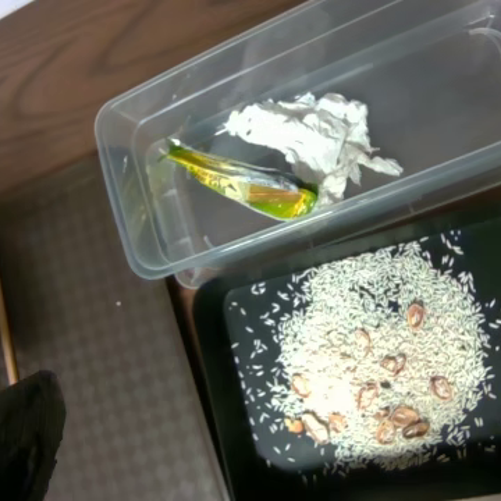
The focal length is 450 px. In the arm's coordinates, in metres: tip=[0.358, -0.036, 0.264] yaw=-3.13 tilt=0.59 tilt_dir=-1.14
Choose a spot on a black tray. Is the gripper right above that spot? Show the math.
Black tray: pixel (263, 475)
Spot straight below the gripper: (371, 327)
Gap right in the image ≈ -0.087 m
Gap up in the image ≈ -0.123 m
Image right, in the arm's axes = (cos(yaw), sin(yaw)) = (cos(-3.13), sin(-3.13)) = (-1.000, -0.012)
Image up, in the arm's axes = (-sin(yaw), cos(yaw)) = (0.012, -1.000)
Move = gap right · image right + gap up · image up = -0.087 · (-1.000, -0.012) + (-0.123) · (0.012, -1.000) = (0.086, 0.124) m
Goal = tip + move = (0.358, -0.036) + (0.086, 0.124) = (0.444, 0.088) m
Length of the move = √(0.086² + 0.124²) = 0.151 m
Lined up (within 0.02 m)? 0.151 ≥ 0.02, so no
